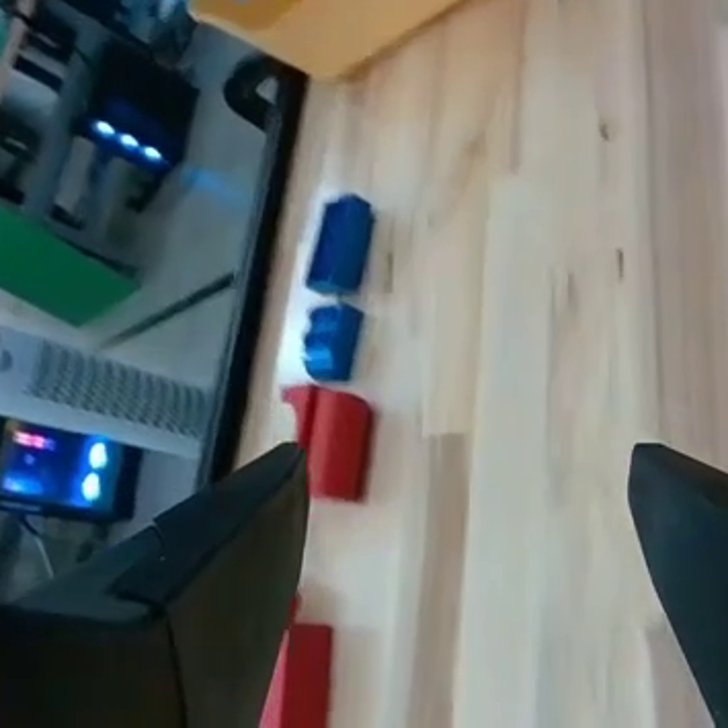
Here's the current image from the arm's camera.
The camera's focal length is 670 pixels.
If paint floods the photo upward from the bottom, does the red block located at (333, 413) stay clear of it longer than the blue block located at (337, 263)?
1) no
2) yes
1)
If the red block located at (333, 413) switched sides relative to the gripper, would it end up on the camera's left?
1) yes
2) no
2)
